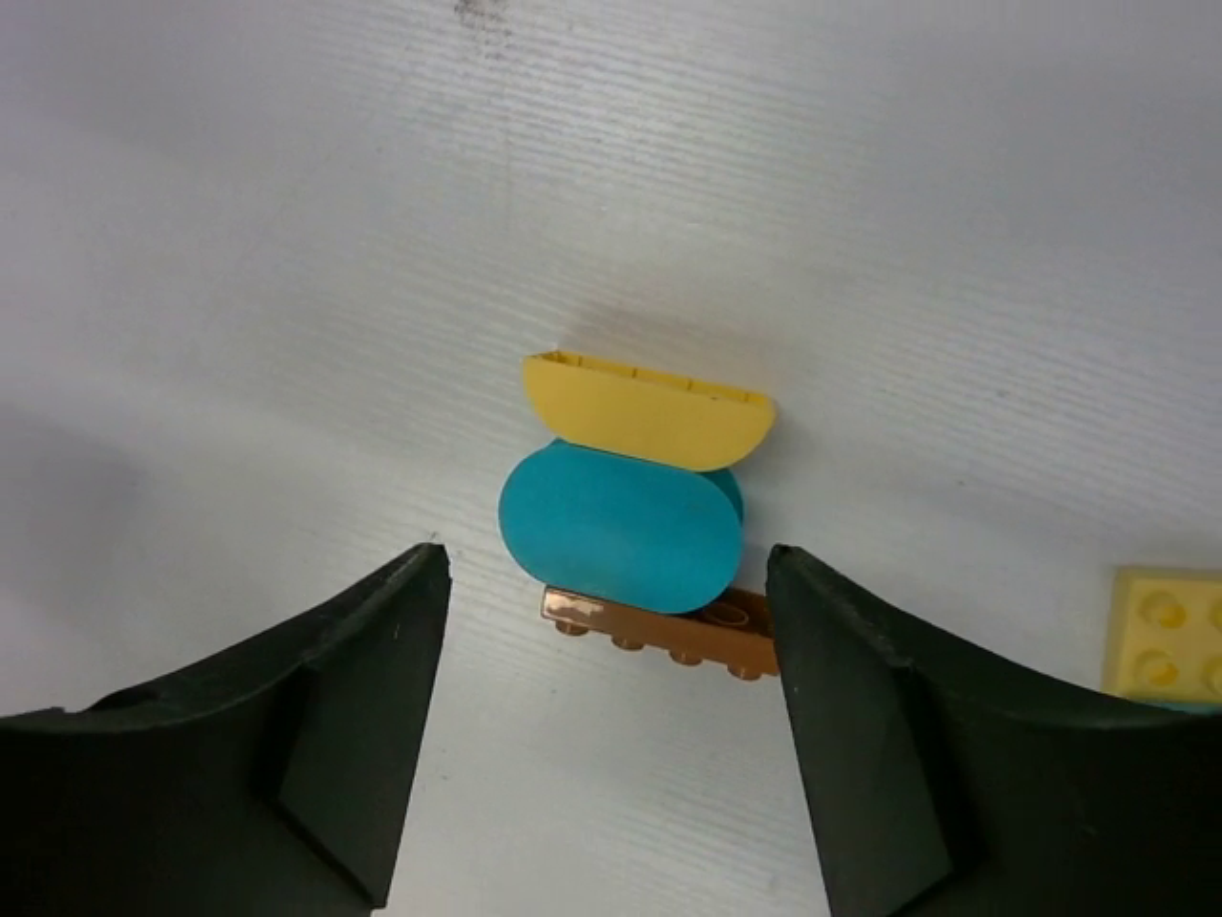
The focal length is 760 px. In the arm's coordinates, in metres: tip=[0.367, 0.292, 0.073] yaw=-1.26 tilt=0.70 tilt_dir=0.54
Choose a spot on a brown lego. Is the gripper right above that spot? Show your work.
Brown lego: pixel (728, 631)
Going straight down, the gripper lands at: (637, 510)
Offset right in the image ≈ 0.023 m
Offset up in the image ≈ -0.032 m
Image right, in the arm's axes = (cos(yaw), sin(yaw)) = (cos(-1.26), sin(-1.26)) = (0.306, -0.952)
Image up, in the arm's axes = (-sin(yaw), cos(yaw)) = (0.952, 0.306)
Move = offset right × image right + offset up × image up = 0.023 × (0.306, -0.952) + (-0.032) × (0.952, 0.306) = (-0.023, -0.032) m
Goal = tip + move = (0.367, 0.292) + (-0.023, -0.032) = (0.344, 0.260) m
Length of the move = √((-0.023)² + (-0.032)²) = 0.039 m
Lined up (within 0.02 m)? 0.039 ≥ 0.02, so no
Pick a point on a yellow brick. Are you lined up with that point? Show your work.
Yellow brick: pixel (1165, 640)
Going straight down, the gripper lands at: (637, 510)
Offset right in the image ≈ 0.133 m
Offset up in the image ≈ -0.033 m
Image right, in the arm's axes = (cos(yaw), sin(yaw)) = (cos(-1.26), sin(-1.26)) = (0.306, -0.952)
Image up, in the arm's axes = (-sin(yaw), cos(yaw)) = (0.952, 0.306)
Move = offset right × image right + offset up × image up = 0.133 × (0.306, -0.952) + (-0.033) × (0.952, 0.306) = (0.009, -0.137) m
Goal = tip + move = (0.367, 0.292) + (0.009, -0.137) = (0.376, 0.155) m
Length of the move = √(0.009² + (-0.137)²) = 0.137 m
Lined up (within 0.02 m)? 0.137 ≥ 0.02, so no
